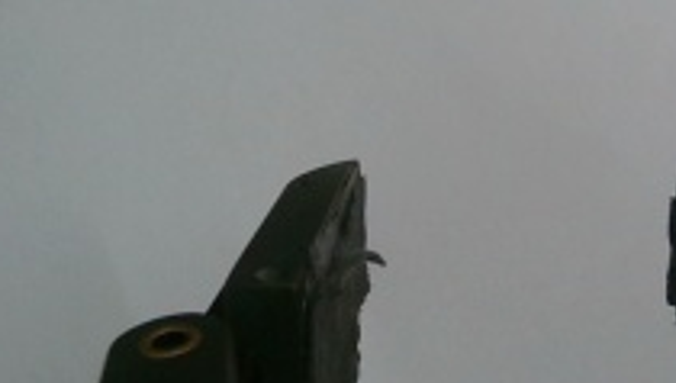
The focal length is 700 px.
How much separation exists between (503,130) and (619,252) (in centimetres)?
6.2

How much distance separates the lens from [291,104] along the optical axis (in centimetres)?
25.7

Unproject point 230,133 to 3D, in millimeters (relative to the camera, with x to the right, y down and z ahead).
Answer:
(-36, -20, 249)

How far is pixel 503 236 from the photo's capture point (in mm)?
237

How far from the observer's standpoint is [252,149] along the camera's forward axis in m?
0.246

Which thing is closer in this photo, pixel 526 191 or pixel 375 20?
pixel 526 191

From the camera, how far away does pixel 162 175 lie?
23.9 cm

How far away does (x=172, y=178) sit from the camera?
23.9 centimetres

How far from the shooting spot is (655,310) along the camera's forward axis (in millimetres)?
227

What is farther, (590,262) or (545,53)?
(545,53)

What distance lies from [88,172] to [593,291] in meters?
0.170

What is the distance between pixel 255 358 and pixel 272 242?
14 millimetres

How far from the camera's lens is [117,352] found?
74 mm

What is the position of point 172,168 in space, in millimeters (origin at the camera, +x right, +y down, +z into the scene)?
(-53, -8, 241)

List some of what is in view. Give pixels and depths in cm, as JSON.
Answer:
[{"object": "table", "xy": [98, 33], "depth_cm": 26.4}]

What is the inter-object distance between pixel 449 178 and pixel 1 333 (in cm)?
14.2

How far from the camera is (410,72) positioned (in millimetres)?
268

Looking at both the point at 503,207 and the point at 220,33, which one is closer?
the point at 503,207
